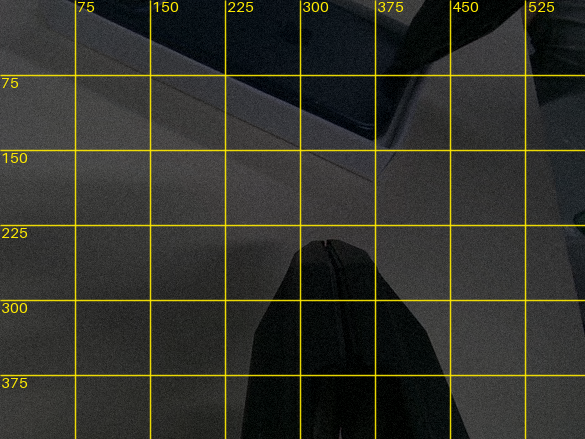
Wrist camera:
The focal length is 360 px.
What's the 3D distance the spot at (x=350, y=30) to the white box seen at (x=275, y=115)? About 6.6 cm
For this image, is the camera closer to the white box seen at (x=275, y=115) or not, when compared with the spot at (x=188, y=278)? Nope
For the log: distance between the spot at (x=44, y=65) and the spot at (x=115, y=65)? About 2.7 cm
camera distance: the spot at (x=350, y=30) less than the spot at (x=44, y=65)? Nope
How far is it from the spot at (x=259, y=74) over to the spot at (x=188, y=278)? About 8.6 cm
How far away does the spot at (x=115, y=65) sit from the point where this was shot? About 15.6 cm
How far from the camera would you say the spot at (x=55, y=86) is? About 14.5 cm
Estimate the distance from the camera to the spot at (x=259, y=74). About 14.7 cm
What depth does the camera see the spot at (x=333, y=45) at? About 16.6 cm
